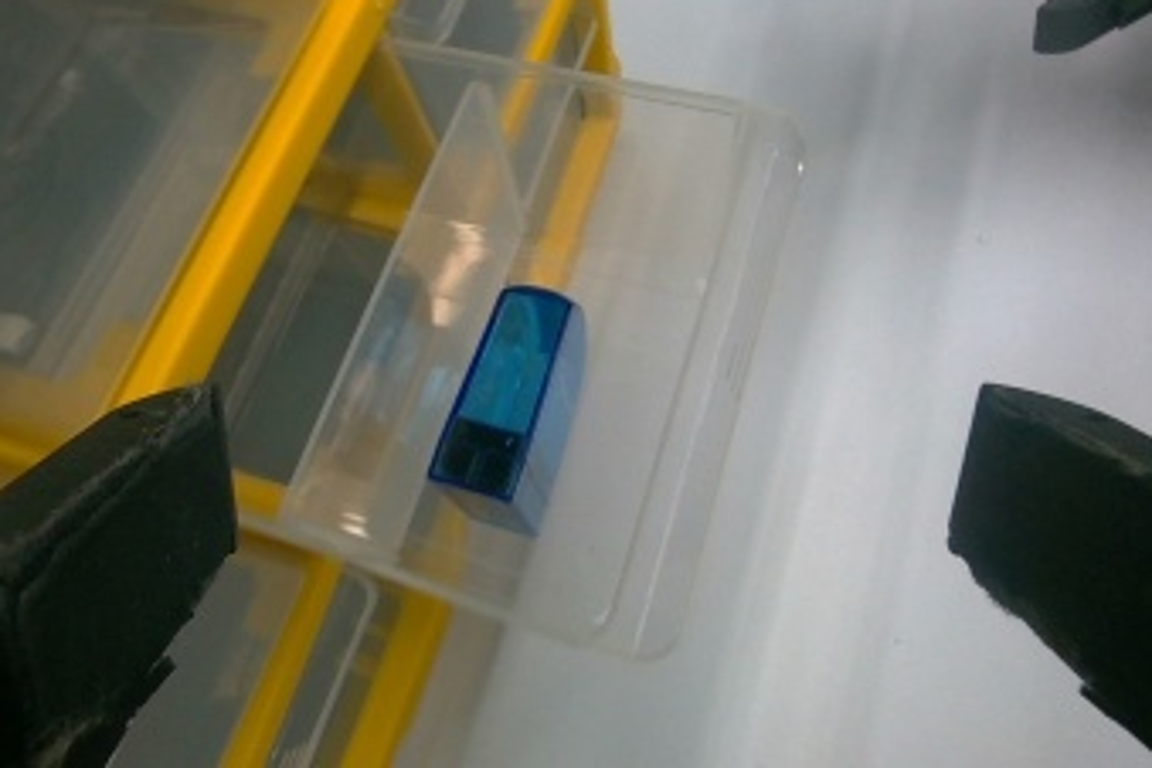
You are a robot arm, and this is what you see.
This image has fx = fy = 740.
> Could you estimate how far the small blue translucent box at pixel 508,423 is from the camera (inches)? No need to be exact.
roughly 7 in
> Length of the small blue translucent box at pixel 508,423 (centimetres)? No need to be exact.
roughly 6 cm
